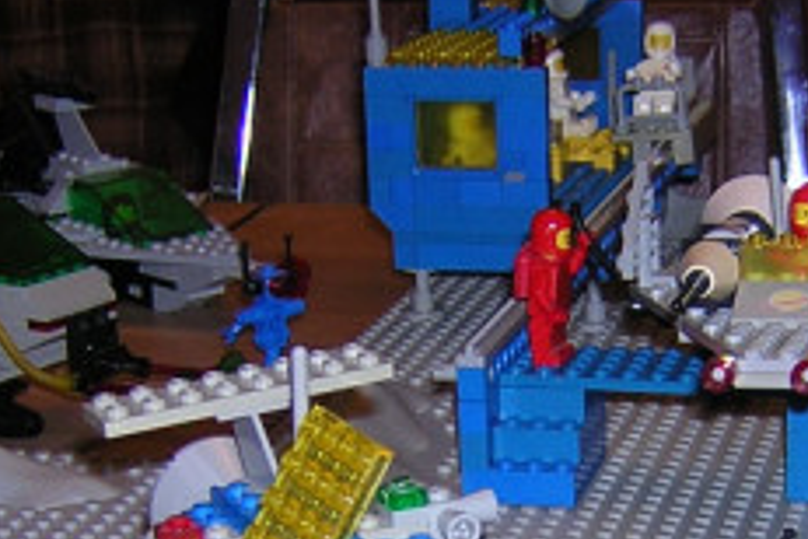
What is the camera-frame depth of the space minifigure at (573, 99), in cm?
84.0
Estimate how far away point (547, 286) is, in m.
0.645
